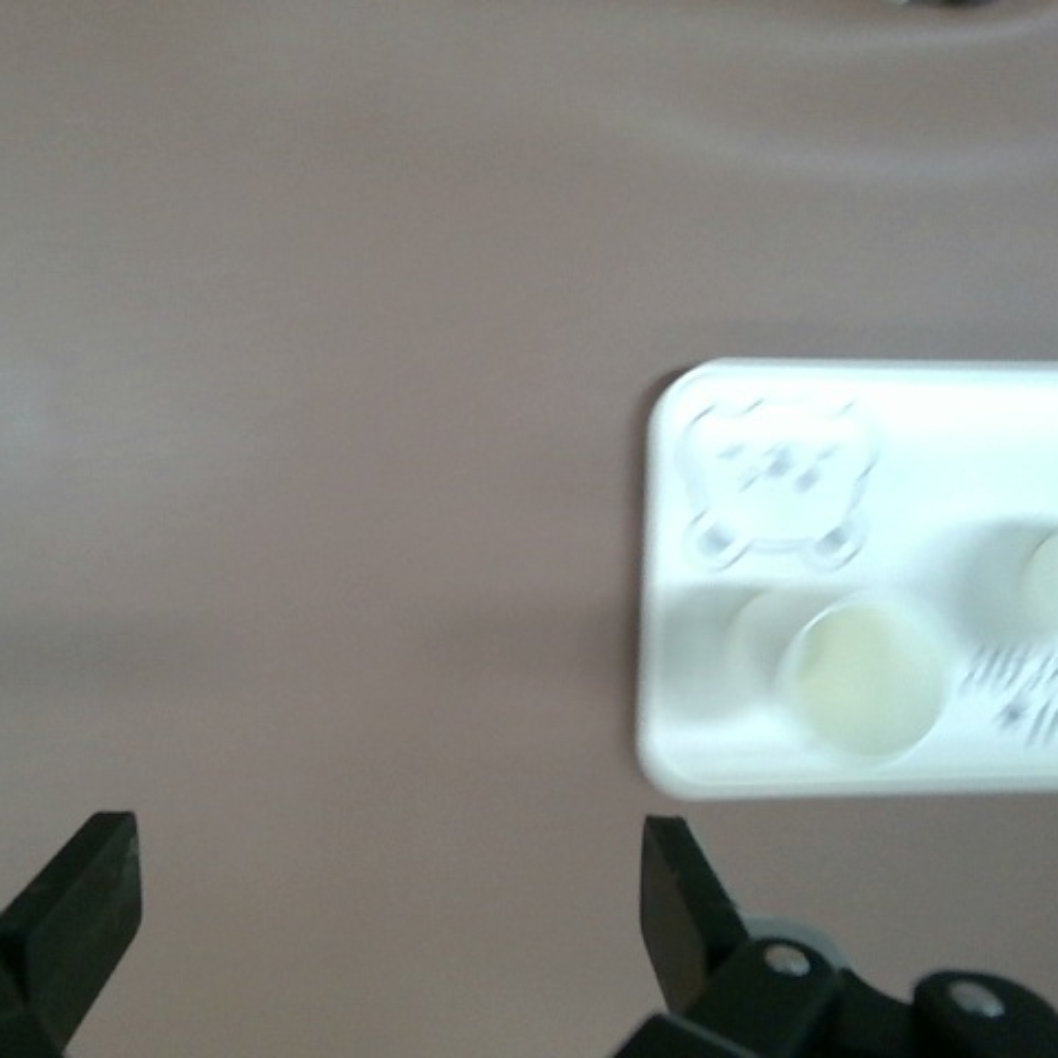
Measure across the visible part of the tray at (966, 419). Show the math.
Actual size ≈ 23.0 cm
Edge pixels: (889, 362), (889, 794)
Size in the image = 794 - 362 = 432 px
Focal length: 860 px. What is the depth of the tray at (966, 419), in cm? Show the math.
Distance from the camera = focal length · actual size / size in the image = 860 · 23.0 / 432 = 45.8 cm
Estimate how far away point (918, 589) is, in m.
0.448
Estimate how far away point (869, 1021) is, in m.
0.100
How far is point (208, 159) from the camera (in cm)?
40.5
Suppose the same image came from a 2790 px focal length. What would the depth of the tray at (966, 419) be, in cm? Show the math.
Distance from the camera = focal length · actual size / size in the image = 2790 · 23.0 / 432 = 148.5 cm
